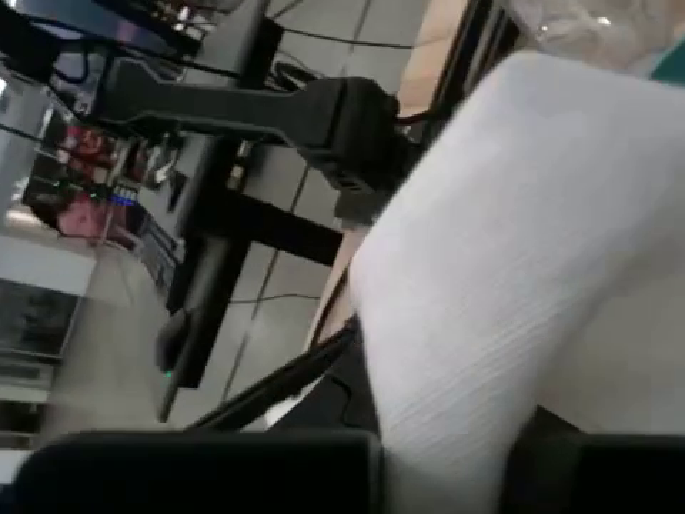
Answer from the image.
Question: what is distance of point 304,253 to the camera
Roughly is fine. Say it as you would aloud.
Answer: Nine hundred thirty-nine millimetres.

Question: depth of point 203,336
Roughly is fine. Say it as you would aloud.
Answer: Eight hundred forty-two millimetres.

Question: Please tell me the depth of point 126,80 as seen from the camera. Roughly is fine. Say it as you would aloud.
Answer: Four hundred seventy-three millimetres.

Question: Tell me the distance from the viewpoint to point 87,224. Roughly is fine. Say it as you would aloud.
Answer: Four thousand twenty-three millimetres.

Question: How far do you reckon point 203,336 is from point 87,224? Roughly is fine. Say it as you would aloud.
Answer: Three thousand seven hundred forty-one millimetres.

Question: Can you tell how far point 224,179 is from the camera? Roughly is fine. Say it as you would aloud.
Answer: Eight hundred nineteen millimetres.

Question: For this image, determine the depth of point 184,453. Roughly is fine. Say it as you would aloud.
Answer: Thirty-five millimetres.

